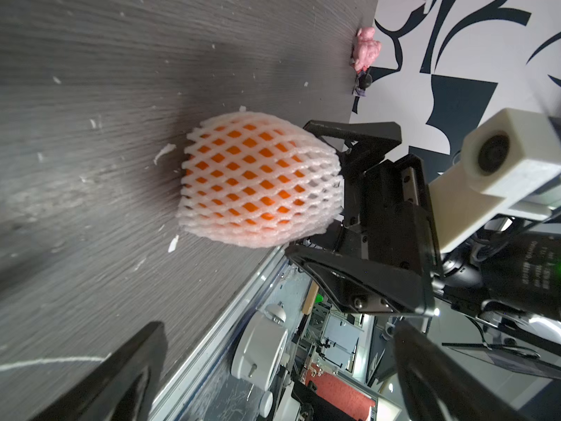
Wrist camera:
Input: How far is the point at 326,13 away from the point at 452,200? [centimetres]
Output: I'd say 24.5 cm.
Input: distance from the point at 54,309 to the point at 102,321? [centimetres]
Output: They're about 2.9 cm apart.
Input: Of the two, the point at 204,365 and the point at 525,33, which is closest to the camera?
Output: The point at 204,365 is nearer.
